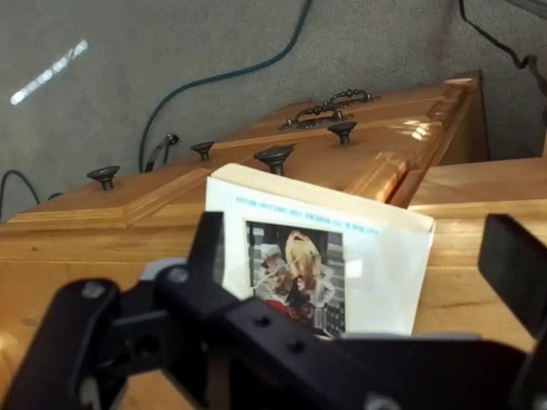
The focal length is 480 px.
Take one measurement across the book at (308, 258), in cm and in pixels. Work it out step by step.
True size ≈ 6.1 cm
Opposite edges: (294, 310), (327, 189)
Size in pixels = √((327 − 294)² + (310 − 189)²) = 125 px
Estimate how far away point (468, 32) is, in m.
0.853
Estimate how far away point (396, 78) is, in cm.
93.4
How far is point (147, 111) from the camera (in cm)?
127.6
